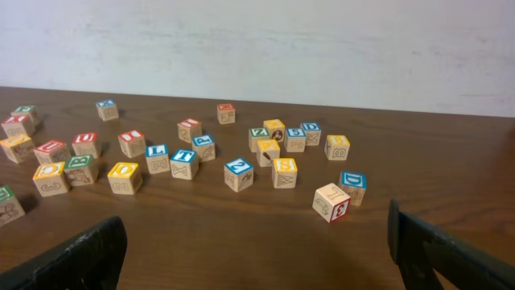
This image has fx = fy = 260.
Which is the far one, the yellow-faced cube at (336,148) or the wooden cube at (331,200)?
The yellow-faced cube
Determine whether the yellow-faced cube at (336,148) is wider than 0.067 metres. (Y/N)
N
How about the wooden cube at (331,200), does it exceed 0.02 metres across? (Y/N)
Y
